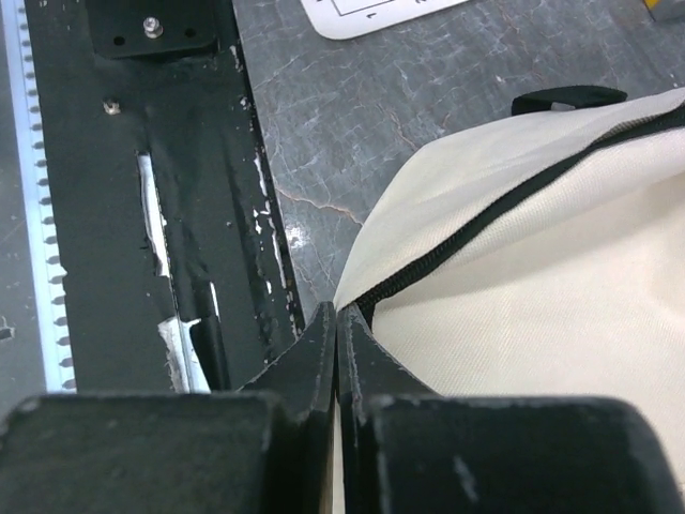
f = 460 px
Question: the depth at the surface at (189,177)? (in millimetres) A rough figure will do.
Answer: ~261 mm

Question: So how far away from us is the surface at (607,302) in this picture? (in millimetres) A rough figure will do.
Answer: ~212 mm

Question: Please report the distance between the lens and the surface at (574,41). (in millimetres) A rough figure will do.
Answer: ~320 mm

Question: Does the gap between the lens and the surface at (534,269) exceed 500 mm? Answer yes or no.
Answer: No

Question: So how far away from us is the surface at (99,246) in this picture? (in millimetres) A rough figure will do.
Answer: ~245 mm

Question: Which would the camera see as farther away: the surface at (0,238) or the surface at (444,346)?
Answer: The surface at (0,238)

